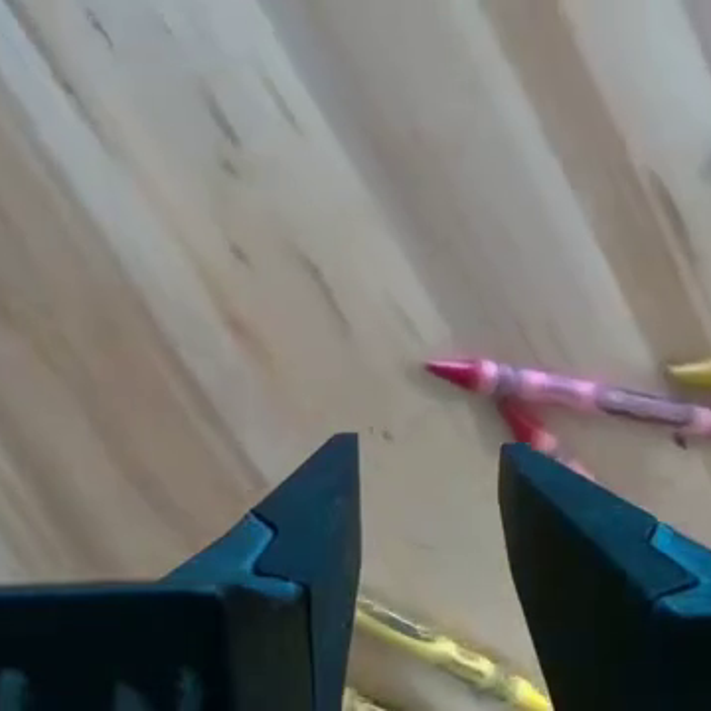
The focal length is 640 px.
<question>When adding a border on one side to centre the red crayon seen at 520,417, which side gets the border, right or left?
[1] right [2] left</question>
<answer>[1]</answer>
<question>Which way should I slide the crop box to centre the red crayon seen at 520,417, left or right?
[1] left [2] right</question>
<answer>[2]</answer>
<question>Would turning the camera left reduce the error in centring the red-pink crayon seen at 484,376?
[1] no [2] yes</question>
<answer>[1]</answer>
